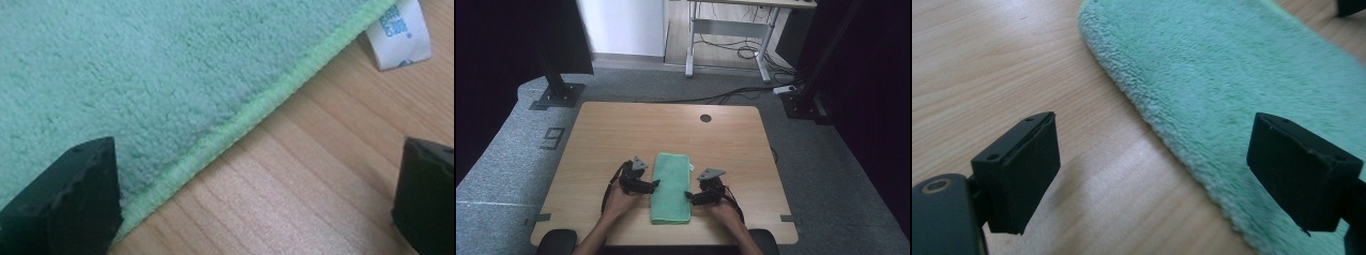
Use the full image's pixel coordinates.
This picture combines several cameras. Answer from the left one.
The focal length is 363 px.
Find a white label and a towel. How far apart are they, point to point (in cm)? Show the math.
White label: at (398, 39), depth ≈ 12.5 cm
Towel: at (80, 45), depth ≈ 10.8 cm
Offset across the image ≈ 10.4 cm
Depth offset = 12.5 - 10.8 = 1.7 cm
Total distance = √(offset across the image² + depth offset²) = √(10.4² + 1.7²) = 10.5 cm
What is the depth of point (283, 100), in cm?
11.4
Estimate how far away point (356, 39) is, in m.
0.133
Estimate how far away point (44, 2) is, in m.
0.130
